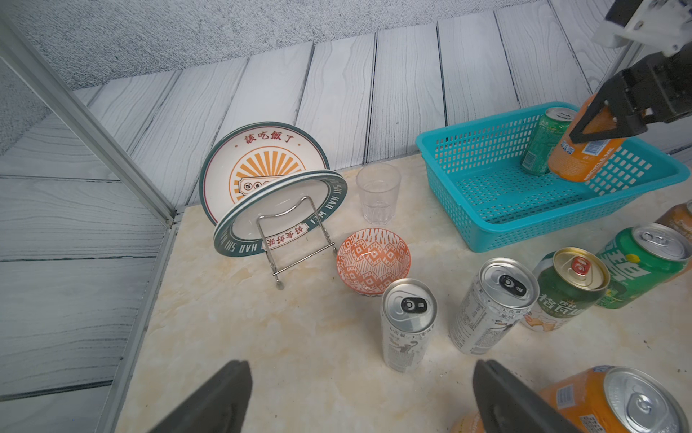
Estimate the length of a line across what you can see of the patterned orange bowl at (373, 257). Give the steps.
Physical size ≈ 11.3 cm
Edge pixels: (343, 280), (402, 239)
Size in pixels = √((402 - 343)² + (280 - 239)²) = 72 px
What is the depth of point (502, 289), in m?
0.235
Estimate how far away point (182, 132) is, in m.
0.484
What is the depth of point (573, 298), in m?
0.263
